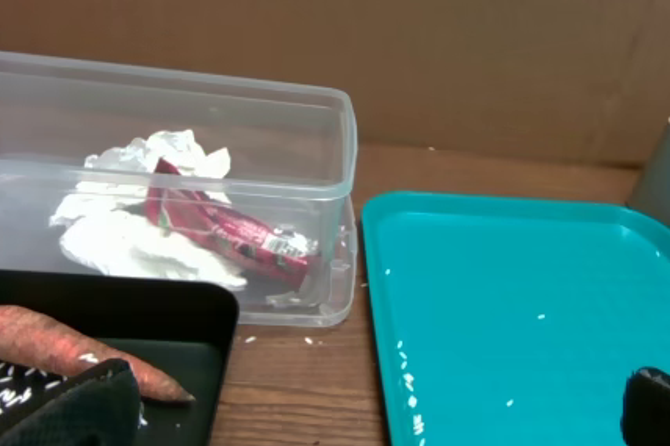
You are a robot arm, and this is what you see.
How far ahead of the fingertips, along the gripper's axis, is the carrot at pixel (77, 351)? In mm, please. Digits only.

136

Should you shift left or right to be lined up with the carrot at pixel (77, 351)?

left

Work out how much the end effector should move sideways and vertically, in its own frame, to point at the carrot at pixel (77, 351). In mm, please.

162 to the left and 114 down

